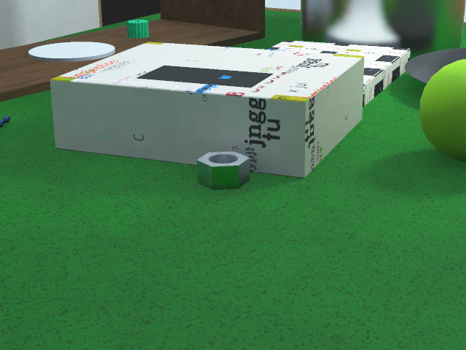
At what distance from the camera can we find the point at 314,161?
0.636m

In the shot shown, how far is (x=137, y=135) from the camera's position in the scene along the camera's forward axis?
0.660m

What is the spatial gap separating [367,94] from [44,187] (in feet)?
1.106

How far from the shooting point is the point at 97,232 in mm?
531

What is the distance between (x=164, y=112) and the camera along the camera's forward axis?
0.645m

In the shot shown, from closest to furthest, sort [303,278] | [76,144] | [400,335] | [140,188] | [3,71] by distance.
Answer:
1. [400,335]
2. [303,278]
3. [140,188]
4. [76,144]
5. [3,71]

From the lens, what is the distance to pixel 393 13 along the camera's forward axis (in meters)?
0.961

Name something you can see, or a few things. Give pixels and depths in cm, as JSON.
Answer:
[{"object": "gear", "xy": [137, 28], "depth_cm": 109.6}, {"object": "box", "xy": [211, 105], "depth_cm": 62.8}]

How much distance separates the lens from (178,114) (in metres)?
0.641

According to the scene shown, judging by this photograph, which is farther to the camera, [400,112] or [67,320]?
[400,112]

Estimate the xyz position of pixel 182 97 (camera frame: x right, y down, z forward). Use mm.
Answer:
(-37, -57, 635)

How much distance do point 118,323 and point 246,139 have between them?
9.21 inches

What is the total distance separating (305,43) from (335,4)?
0.180ft

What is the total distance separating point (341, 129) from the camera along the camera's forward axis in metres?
0.698

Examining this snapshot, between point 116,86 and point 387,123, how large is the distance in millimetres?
242

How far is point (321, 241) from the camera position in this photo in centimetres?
51.4

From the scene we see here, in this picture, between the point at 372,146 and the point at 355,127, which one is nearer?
the point at 372,146

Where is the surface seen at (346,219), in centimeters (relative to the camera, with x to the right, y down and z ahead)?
(7.1, 2.8, 54.5)
